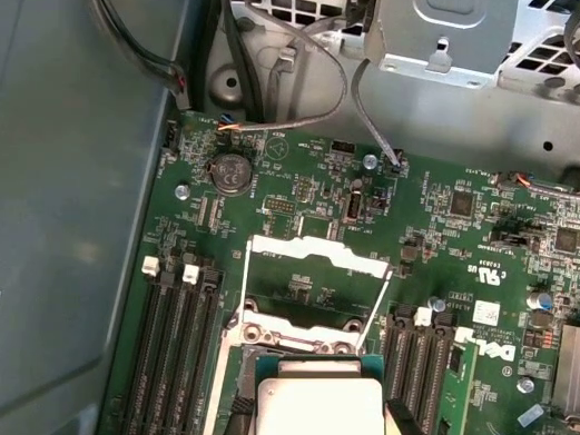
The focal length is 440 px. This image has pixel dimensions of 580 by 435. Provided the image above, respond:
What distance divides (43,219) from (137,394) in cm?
11.8

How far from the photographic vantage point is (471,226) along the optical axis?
231mm

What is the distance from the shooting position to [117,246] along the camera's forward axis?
21.2 cm

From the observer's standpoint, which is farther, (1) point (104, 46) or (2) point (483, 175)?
(2) point (483, 175)

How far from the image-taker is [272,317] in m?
0.21

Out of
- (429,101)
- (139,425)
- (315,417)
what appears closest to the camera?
(315,417)

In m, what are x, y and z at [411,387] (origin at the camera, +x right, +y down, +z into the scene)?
(0.062, 0.087, 0.220)

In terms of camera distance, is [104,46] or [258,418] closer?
[258,418]

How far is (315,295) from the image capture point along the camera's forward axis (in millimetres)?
228

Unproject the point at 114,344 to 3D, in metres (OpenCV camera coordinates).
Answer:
(-0.091, 0.066, 0.226)

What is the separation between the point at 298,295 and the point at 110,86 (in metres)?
0.13

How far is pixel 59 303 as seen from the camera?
16.7cm

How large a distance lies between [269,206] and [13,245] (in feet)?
0.41

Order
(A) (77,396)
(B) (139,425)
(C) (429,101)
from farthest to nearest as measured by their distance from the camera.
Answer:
(C) (429,101), (B) (139,425), (A) (77,396)

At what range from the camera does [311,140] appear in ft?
0.78

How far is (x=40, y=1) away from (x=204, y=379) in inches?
6.96

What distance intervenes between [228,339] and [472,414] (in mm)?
131

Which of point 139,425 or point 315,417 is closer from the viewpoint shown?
point 315,417

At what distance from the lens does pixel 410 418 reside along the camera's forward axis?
130mm

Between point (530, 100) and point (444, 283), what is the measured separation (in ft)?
0.39

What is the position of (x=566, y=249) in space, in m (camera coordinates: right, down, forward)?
(0.146, 0.017, 0.229)

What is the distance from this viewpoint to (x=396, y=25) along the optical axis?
157 mm

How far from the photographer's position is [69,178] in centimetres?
15.7
